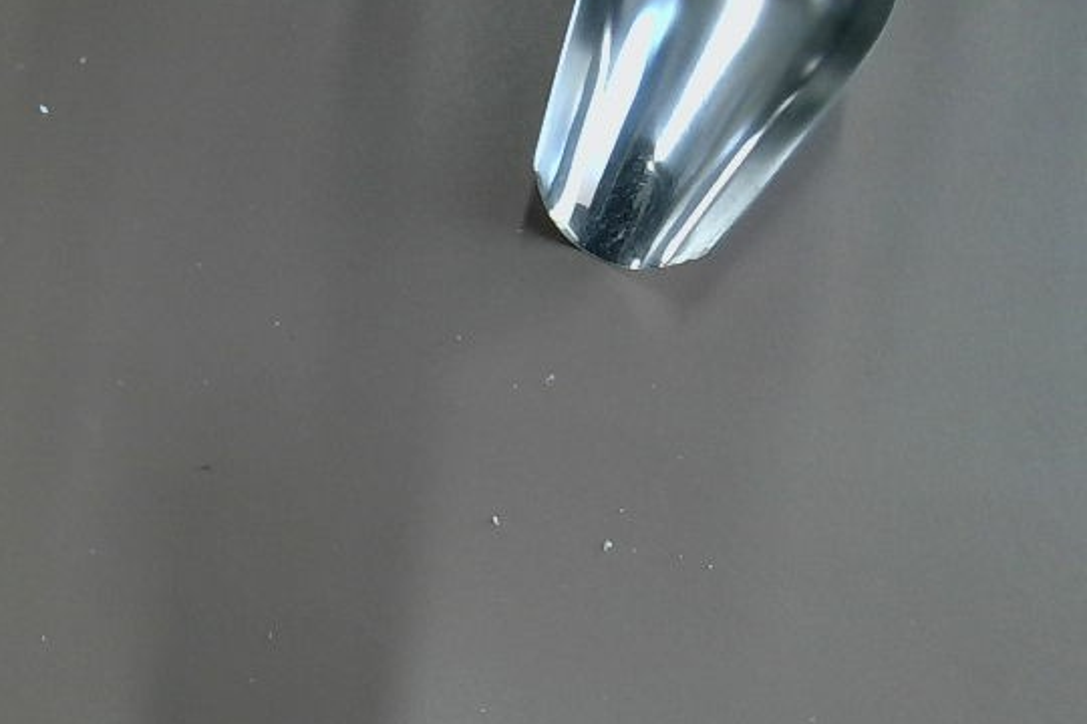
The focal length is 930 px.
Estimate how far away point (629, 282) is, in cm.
33.2
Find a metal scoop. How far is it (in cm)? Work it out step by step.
Pixel: (713, 43)
Endpoints: (567, 40), (820, 114)
Span in the image = √((820 − 567)² + (114 − 40)²) = 264 px
Actual span ≈ 8.7 cm
Depth = focal length × actual span / span in the image = 930 × 8.7 / 264 = 30.6 cm
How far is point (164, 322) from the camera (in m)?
0.34
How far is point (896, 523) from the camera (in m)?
0.33
